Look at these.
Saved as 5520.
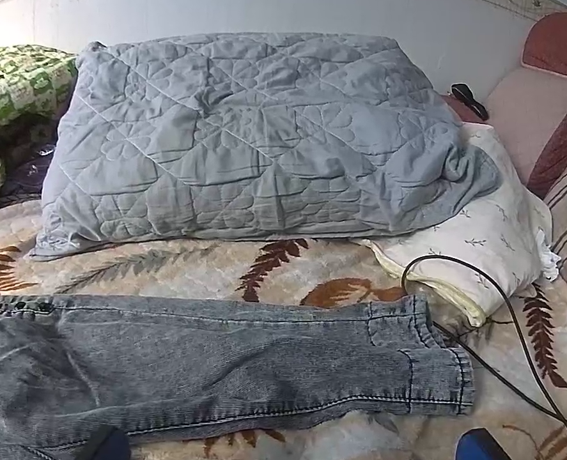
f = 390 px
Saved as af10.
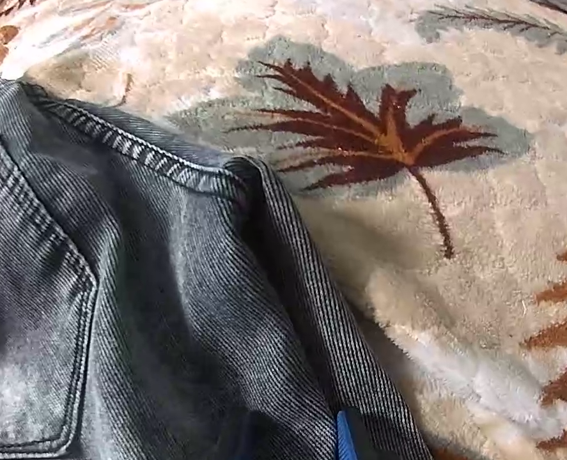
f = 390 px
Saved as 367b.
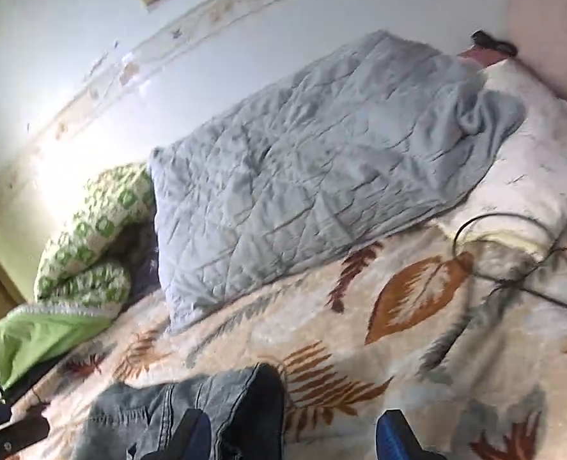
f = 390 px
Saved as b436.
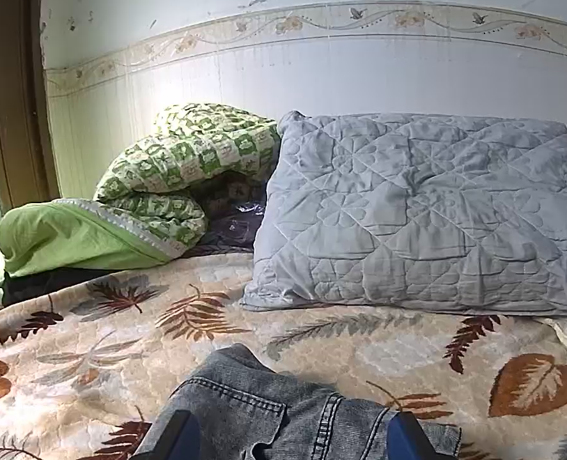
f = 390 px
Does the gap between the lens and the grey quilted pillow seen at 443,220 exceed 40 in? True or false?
False
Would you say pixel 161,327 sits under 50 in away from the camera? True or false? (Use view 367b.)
True
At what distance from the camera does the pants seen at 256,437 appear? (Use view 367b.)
About 11.7 in
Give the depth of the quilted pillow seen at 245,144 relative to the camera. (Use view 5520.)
About 19.5 in
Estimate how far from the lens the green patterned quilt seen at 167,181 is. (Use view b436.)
About 28.9 in
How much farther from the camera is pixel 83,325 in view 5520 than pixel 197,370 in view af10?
9.7 in
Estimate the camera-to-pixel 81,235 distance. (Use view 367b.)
About 30.9 in
